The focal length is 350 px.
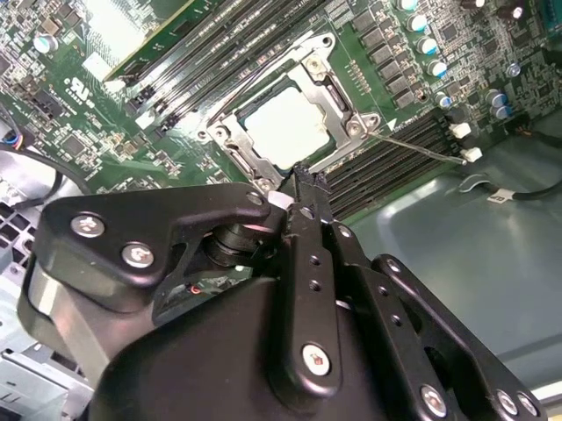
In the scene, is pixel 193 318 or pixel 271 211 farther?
pixel 271 211

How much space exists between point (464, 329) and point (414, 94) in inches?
6.11

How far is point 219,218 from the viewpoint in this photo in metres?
0.10

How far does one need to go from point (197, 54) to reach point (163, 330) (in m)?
0.17

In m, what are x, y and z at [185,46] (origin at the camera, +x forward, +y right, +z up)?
(0.192, -0.052, 0.090)

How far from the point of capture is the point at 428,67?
20.1 cm

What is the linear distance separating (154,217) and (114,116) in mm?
166

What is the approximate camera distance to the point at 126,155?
0.760 ft

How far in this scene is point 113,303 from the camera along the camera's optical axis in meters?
0.07

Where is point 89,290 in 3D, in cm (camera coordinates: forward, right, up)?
(6.6, -3.6, -1.6)

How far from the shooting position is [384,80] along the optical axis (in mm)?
206

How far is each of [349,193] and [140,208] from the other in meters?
0.18

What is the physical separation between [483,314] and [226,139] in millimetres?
170

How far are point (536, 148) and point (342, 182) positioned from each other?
4.65 inches

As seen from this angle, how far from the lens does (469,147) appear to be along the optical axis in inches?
8.36

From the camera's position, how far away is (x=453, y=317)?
10.2 centimetres

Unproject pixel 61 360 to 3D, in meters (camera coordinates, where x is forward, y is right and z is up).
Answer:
(0.235, -0.149, -0.104)

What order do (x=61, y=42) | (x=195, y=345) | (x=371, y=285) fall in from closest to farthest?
(x=195, y=345) → (x=371, y=285) → (x=61, y=42)

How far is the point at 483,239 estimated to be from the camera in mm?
193

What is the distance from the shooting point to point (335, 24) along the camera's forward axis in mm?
189

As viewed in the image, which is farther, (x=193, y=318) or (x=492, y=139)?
(x=492, y=139)

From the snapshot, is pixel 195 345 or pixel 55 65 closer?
pixel 195 345

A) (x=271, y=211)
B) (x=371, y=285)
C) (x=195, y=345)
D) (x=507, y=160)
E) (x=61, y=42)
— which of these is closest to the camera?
(x=195, y=345)
